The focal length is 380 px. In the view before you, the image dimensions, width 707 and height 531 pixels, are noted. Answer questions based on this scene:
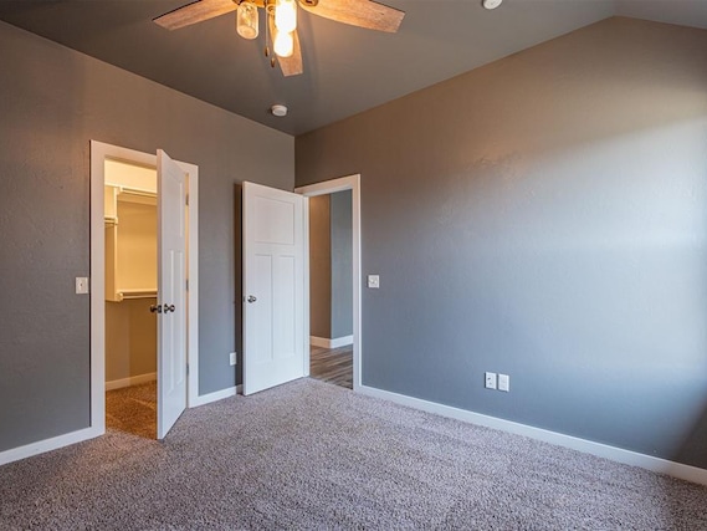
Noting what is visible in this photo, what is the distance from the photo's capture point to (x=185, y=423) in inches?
111

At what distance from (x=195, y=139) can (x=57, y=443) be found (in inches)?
96.1

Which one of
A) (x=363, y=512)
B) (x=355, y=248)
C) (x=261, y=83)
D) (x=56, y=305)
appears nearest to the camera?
(x=363, y=512)

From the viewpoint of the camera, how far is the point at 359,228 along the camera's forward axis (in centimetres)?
352

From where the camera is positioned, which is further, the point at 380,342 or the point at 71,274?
the point at 380,342

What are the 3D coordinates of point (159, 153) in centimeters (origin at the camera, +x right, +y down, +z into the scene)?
(-131, -75, 256)

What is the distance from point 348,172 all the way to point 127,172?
7.40ft

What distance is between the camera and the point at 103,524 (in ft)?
5.59

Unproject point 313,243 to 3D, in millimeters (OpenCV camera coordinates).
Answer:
(-618, -346, 5880)

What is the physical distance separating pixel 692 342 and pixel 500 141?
1.67 meters

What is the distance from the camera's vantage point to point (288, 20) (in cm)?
152

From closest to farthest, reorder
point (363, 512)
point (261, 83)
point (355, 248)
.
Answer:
point (363, 512) < point (261, 83) < point (355, 248)

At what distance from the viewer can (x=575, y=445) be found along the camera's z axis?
7.85 ft

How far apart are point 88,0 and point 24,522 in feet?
8.61

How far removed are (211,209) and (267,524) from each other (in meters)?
2.51

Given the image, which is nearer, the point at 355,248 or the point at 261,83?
the point at 261,83

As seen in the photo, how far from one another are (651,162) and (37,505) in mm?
3691

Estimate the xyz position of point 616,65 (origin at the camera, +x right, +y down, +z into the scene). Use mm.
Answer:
(1579, -1198, 2263)

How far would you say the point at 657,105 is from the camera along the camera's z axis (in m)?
2.14

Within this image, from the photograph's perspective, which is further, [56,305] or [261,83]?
[261,83]

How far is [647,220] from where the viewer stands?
216 centimetres

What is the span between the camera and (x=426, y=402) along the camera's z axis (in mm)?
3100

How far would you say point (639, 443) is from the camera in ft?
7.20
